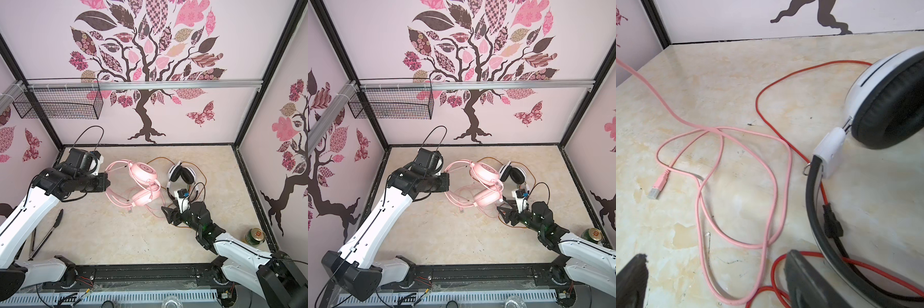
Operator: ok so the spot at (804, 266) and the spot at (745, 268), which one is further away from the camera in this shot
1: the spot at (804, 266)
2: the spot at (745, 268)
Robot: 2
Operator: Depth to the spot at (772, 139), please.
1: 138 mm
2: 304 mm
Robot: 2
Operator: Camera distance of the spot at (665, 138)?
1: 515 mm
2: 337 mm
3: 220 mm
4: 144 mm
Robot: 2
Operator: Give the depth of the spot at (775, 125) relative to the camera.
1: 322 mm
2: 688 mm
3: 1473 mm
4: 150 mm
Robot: 1
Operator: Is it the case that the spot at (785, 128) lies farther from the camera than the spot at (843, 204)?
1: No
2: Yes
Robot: 2
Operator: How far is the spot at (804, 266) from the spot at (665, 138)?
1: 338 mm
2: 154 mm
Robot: 1
